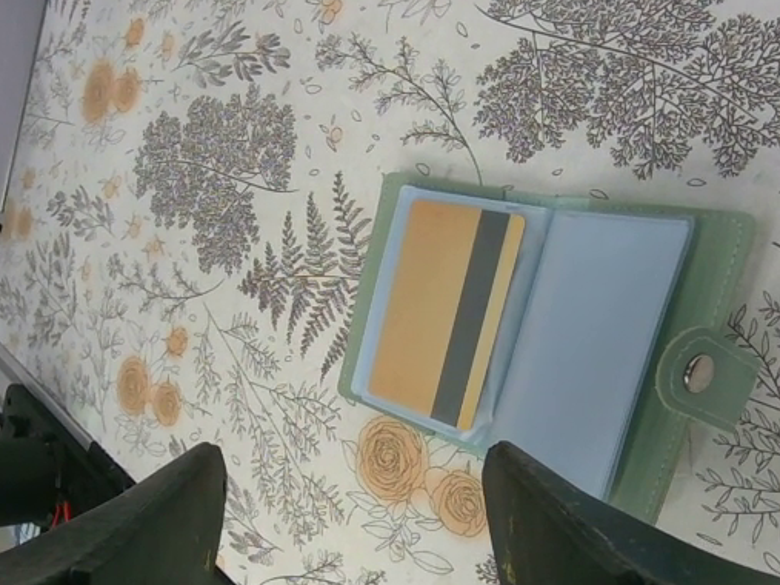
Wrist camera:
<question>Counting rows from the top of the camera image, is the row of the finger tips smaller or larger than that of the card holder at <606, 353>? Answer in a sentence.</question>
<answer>The row number is larger for the finger tips.</answer>
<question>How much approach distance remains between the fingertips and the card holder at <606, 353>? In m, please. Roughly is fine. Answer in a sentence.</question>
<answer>The approach-axis offset between the TCP and the card holder at <606, 353> is 0.06m.</answer>
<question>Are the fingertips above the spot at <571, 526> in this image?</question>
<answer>Yes.</answer>
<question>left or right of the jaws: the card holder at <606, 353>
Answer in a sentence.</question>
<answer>Aligning the TCP with the card holder at <606, 353> requires a shift to the right.</answer>
